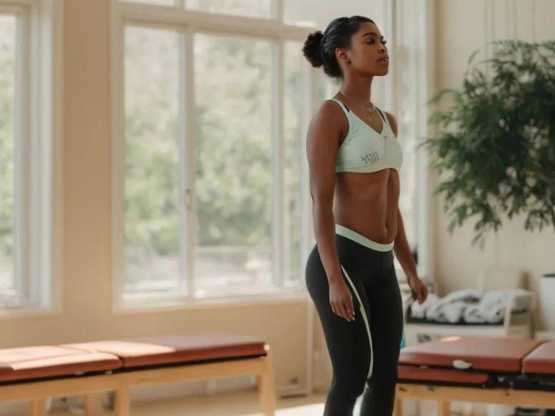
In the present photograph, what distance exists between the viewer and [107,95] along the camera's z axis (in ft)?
22.3

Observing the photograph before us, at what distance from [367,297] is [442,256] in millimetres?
4410

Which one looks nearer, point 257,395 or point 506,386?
point 506,386

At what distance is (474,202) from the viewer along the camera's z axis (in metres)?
7.36

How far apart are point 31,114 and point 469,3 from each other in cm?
315

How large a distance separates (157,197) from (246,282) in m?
0.83

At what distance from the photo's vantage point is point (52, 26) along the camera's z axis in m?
6.51

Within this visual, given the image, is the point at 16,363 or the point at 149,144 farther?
the point at 149,144

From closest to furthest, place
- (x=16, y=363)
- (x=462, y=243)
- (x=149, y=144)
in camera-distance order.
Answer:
(x=16, y=363) < (x=149, y=144) < (x=462, y=243)

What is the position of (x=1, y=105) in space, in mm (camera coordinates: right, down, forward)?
(-1392, -518, 6506)

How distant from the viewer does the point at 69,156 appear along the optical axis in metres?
6.59

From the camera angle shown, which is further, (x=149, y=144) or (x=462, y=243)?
(x=462, y=243)

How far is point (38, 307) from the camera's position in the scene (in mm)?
6523

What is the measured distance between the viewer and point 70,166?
6.59 metres

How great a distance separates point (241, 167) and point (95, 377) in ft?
8.01

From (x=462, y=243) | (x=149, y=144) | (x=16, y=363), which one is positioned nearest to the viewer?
(x=16, y=363)

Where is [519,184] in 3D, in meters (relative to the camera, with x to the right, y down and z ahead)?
(1.30, -0.13, 7.33)

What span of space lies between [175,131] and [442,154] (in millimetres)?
1513

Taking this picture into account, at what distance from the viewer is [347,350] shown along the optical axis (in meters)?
4.12

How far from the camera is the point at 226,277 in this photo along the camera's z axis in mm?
7526

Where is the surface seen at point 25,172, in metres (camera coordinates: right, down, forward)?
(-1.27, -0.18, 6.55)

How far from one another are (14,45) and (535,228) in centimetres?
308

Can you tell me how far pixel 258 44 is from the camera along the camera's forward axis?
7.67m
